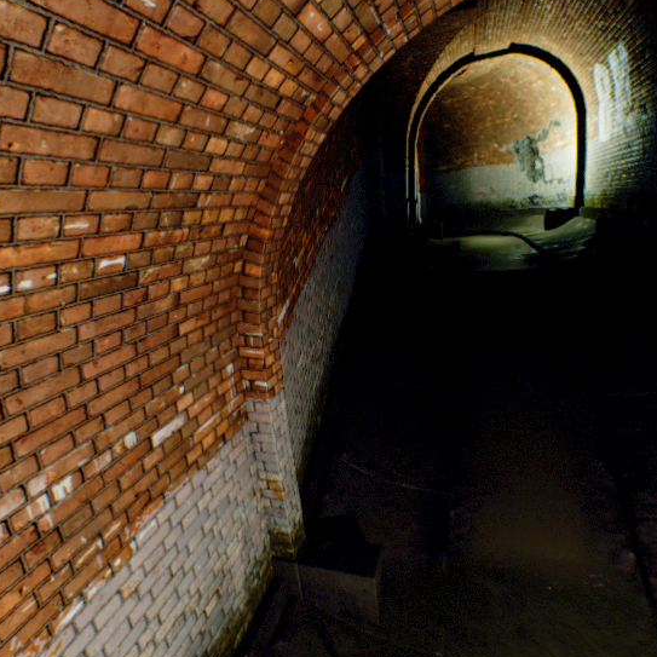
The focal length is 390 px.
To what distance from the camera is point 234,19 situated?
1.37 metres

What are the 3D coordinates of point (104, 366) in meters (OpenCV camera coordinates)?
(-1.02, 0.17, 1.79)

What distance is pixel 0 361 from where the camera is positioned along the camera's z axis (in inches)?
53.2

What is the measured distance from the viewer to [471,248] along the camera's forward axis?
33.7 feet

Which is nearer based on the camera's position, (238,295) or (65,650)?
(65,650)

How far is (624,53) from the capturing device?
22.7 ft

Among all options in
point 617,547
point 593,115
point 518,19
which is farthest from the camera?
point 593,115

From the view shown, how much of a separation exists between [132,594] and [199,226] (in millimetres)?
1973

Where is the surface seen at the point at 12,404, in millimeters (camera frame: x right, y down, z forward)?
(-1151, 280, 1432)

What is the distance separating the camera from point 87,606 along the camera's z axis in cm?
180

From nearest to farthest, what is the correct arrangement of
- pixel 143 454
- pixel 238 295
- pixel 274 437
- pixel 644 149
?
pixel 143 454, pixel 238 295, pixel 274 437, pixel 644 149

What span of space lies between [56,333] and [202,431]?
125 centimetres

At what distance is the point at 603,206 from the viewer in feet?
28.5

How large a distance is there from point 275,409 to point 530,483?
2.99 meters

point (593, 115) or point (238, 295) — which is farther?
point (593, 115)

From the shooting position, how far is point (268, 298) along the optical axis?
2.85 metres

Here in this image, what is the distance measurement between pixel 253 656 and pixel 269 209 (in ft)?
10.9

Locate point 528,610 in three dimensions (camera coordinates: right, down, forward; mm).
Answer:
(1771, 2506, 3362)

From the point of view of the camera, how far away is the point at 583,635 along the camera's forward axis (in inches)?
124

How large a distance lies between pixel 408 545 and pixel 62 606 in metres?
3.10

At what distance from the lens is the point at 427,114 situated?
14184 millimetres

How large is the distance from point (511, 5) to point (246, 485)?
9710 mm

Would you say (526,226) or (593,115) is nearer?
(593,115)
